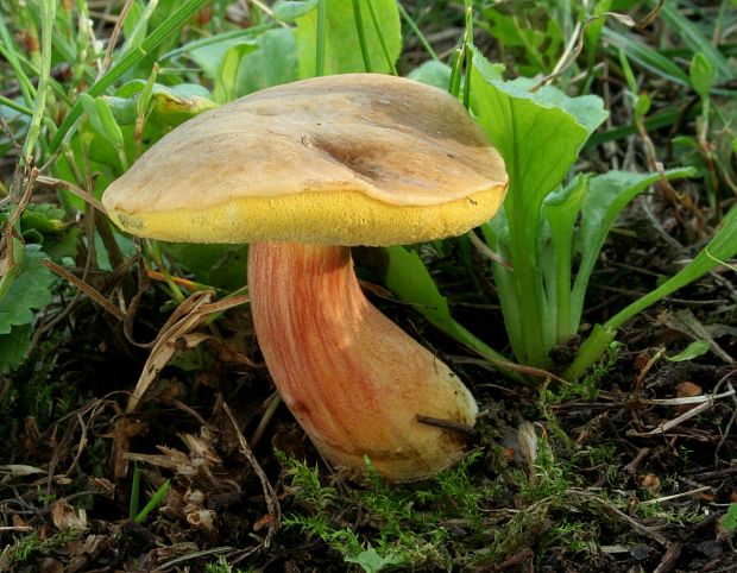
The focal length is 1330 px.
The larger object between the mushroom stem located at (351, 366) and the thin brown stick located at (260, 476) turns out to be the mushroom stem.
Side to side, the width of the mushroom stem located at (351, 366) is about 24 millimeters.
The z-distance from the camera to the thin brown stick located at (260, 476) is 243 millimeters.
